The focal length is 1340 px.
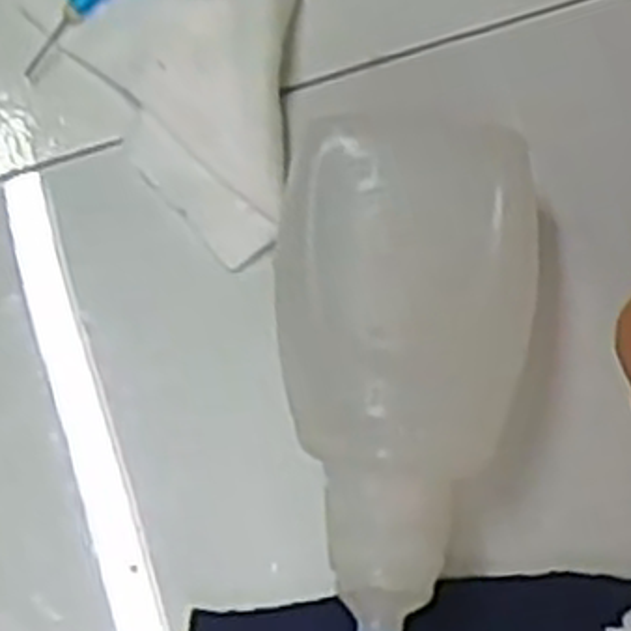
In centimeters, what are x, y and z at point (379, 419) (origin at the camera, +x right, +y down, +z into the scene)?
(0.8, 1.3, 17.2)

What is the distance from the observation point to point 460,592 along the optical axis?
0.183 metres

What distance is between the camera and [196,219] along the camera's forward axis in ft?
0.677

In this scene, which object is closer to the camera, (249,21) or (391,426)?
(391,426)

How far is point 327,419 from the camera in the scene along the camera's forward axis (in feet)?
0.575

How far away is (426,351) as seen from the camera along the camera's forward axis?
0.174 m

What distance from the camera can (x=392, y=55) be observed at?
0.217m

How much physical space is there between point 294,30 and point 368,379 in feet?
0.231

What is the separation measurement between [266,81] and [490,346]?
0.063 m

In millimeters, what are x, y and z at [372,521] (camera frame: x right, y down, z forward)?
(7, 26, 170)

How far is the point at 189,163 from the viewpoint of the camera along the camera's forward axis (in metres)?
0.208

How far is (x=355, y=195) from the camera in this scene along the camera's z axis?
0.184 metres

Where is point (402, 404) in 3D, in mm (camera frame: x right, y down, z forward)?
(11, 11, 173)

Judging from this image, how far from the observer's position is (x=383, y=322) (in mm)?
176

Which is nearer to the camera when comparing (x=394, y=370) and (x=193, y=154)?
(x=394, y=370)

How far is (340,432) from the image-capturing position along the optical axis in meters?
0.174

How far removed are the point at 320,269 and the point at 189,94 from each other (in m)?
0.047

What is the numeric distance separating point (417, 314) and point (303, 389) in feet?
0.060

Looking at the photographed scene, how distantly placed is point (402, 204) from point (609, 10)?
64 millimetres

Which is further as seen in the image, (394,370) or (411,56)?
(411,56)
